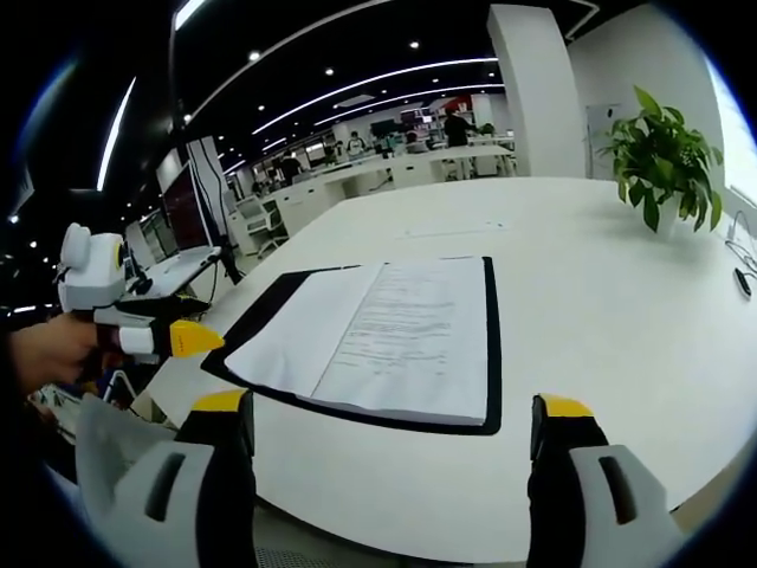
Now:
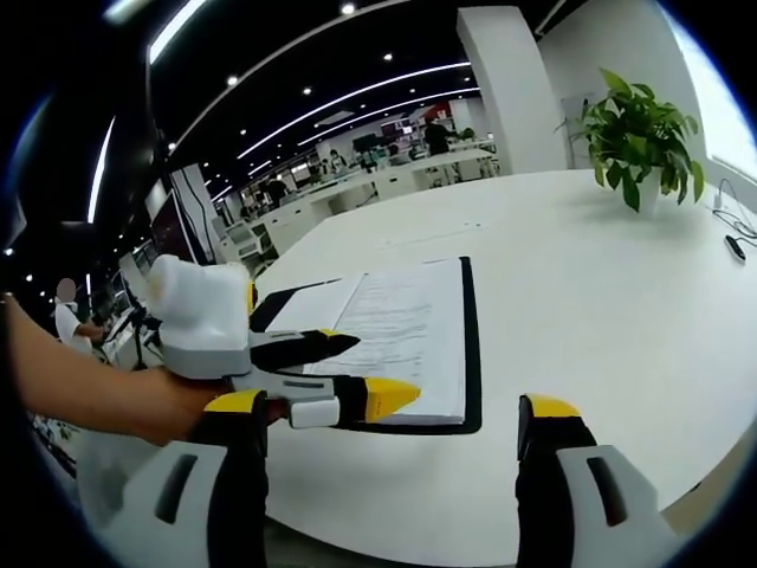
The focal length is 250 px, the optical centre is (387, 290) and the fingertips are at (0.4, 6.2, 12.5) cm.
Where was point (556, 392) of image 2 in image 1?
[569, 397]
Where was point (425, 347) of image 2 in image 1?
[448, 346]
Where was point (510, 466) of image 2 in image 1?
[523, 467]
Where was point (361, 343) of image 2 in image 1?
[381, 336]
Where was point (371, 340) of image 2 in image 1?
[392, 333]
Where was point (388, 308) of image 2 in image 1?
[409, 301]
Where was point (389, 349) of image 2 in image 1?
[411, 345]
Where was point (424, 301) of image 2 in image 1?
[446, 298]
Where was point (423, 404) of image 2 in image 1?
[444, 404]
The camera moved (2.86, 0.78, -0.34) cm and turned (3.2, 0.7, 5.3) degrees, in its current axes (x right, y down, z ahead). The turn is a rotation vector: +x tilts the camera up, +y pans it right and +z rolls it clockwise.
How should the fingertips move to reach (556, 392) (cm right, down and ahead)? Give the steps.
Match in image 1: (569, 397)
Lens distortion: too large to triangulate
Depth by eye ~ 17.6 cm
Right of the camera ~ 15.4 cm
Down from the camera ~ 9.3 cm
From the fingertips = (right, down, depth) - fingertips = (15.4, 9.3, 17.6) - (0.4, 6.2, 12.5) = (15.0, 3.1, 5.1) cm
Between the fingers? no
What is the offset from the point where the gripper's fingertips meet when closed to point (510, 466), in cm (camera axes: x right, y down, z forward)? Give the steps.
Match in image 1: (523, 467)
Lens distortion: too large to triangulate
Depth by eye ~ 14.1 cm
Right of the camera ~ 9.5 cm
Down from the camera ~ 13.7 cm
From the fingertips = (right, down, depth) - fingertips = (9.5, 13.7, 14.1) - (0.4, 6.2, 12.5) = (9.1, 7.5, 1.6) cm
Between the fingers? no
